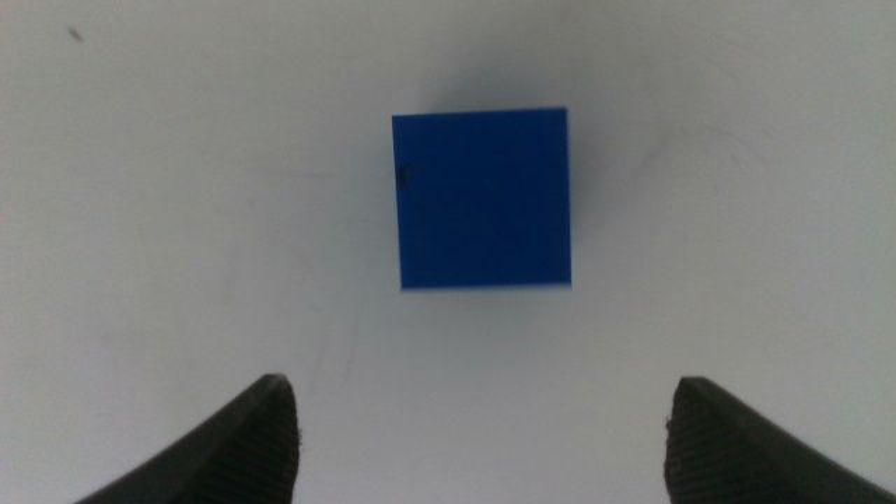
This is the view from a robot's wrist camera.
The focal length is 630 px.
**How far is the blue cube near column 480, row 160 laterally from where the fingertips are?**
0.3 centimetres right

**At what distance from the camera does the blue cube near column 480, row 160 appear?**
17.7 centimetres

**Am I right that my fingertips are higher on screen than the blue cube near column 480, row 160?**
no

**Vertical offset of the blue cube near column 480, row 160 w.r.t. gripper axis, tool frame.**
3.5 centimetres up

